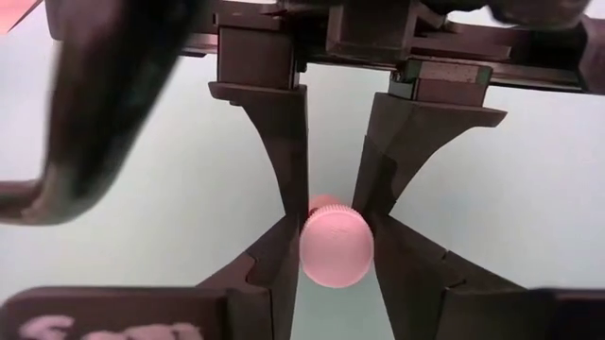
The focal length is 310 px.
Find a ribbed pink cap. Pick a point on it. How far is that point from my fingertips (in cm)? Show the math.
Where the fingertips would meet: at (333, 223), depth ~ 10.9 cm
Ribbed pink cap: at (337, 239), depth ~ 9.9 cm
Forward = object depth - fingertip depth = 9.9 - 10.9 = -1.0 cm
Right of the fingertips ~ 0.0 cm
Down from the fingertips ~ 0.4 cm
Total distance = sqrt(forward**2 + right**2 + down**2) = sqrt((-1.0)**2 + 0.0**2 + 0.4**2) = 1.1 cm
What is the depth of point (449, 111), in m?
0.089
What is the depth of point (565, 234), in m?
0.151
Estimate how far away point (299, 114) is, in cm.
9.6
